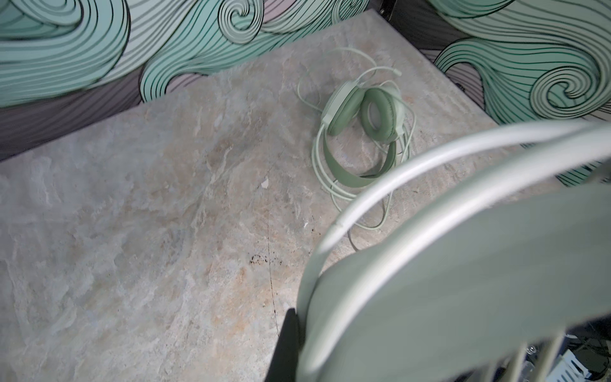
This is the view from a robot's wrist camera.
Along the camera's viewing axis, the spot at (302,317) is 0.082 m out.
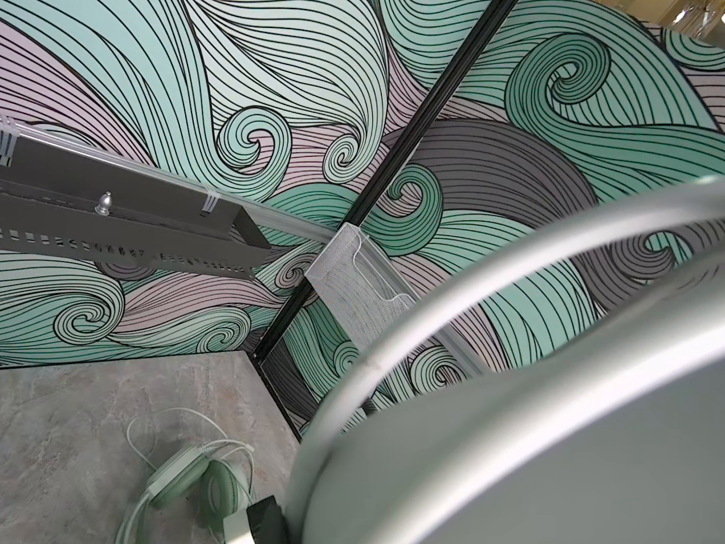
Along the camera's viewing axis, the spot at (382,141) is 0.864 m out.
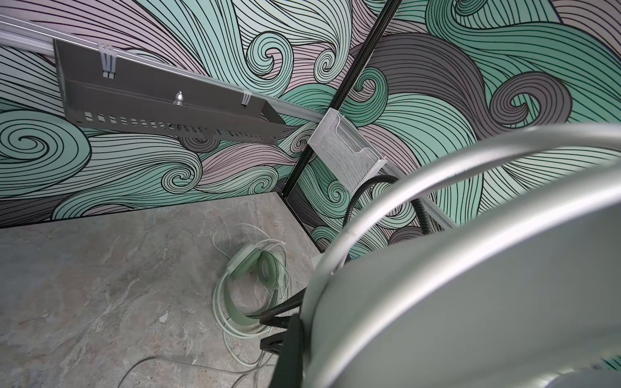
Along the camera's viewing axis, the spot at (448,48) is 0.618 m out.
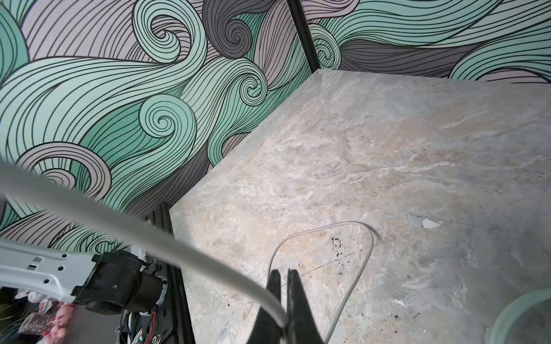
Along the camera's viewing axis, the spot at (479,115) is 0.347 m out.
